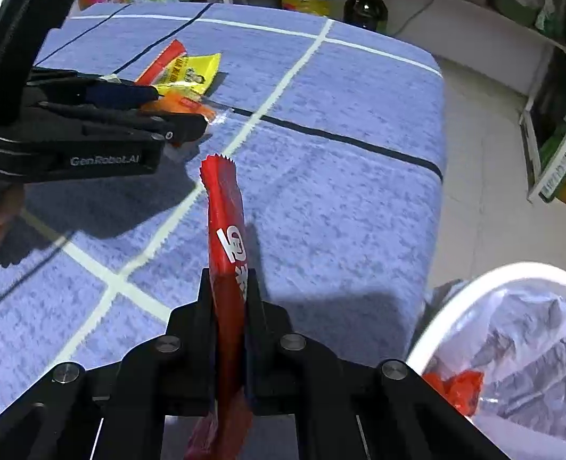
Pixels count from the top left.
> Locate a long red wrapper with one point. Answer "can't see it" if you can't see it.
(223, 223)
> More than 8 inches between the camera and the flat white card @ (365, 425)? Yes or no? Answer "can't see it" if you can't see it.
can't see it
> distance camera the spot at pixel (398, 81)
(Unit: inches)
11 inches
